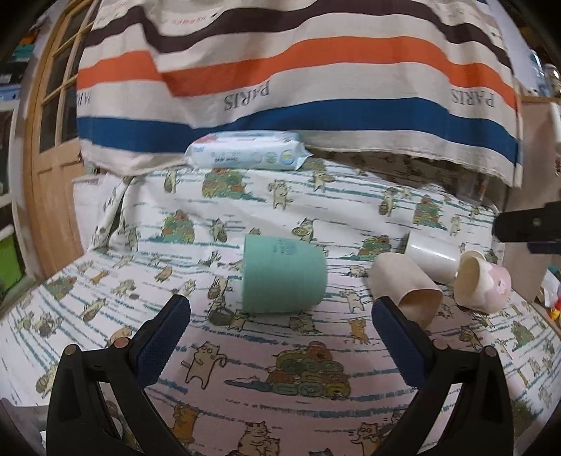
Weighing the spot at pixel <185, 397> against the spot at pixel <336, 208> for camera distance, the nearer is the spot at pixel <185, 397>.
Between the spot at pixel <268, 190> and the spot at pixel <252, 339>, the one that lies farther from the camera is the spot at pixel <268, 190>.
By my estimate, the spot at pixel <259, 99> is 14.6 inches from the camera.
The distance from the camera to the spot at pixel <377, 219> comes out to 14.4 inches.
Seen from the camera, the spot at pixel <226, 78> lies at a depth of 13.3 inches.
